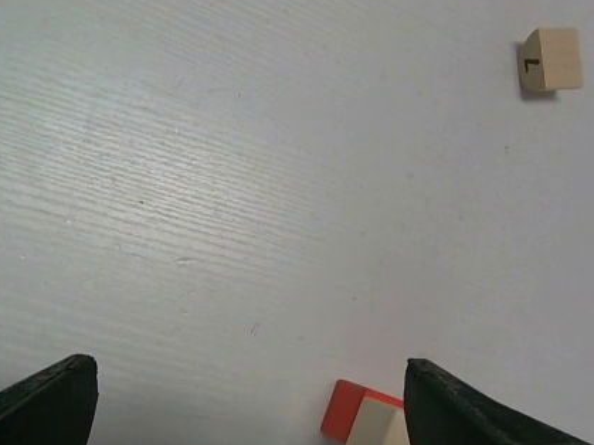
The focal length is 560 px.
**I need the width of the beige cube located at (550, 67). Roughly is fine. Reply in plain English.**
3 cm wide.

